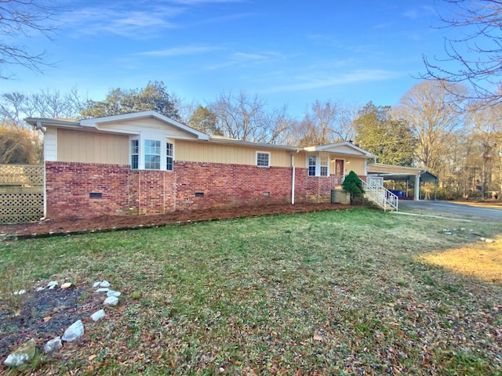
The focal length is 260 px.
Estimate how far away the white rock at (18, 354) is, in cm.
200.6
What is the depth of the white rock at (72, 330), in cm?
234.0
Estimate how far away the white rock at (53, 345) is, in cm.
217.0
